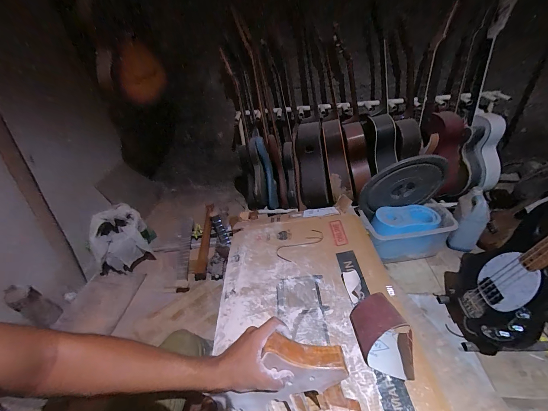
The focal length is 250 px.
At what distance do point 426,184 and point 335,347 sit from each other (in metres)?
1.13

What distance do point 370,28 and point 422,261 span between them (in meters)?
1.17

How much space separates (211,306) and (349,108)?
1276 millimetres

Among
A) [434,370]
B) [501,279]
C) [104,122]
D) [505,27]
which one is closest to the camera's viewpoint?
[434,370]

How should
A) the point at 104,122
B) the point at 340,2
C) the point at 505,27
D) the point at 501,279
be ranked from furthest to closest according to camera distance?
the point at 104,122 > the point at 505,27 > the point at 340,2 > the point at 501,279

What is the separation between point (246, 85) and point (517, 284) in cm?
151.9

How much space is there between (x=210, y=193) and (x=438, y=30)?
1613 mm

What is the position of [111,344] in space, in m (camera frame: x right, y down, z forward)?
(-0.229, 0.196, 0.346)

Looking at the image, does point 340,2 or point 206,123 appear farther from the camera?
point 206,123

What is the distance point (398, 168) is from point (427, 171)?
7.56 inches

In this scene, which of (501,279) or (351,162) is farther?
(351,162)

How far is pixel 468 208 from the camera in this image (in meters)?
1.19

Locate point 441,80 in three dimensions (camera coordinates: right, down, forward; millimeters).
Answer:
(905, -676, 1329)

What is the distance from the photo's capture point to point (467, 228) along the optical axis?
119.4cm

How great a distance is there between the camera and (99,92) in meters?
1.41

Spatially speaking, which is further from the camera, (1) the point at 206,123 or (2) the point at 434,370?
(1) the point at 206,123

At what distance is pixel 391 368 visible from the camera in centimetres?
56.8

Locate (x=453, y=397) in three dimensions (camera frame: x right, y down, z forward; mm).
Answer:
(394, 421, 539)

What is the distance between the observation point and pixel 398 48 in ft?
4.06

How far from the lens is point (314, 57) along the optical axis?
1252 millimetres

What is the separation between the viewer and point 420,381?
1.760ft

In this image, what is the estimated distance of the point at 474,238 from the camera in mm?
1242

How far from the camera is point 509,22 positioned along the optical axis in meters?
1.12
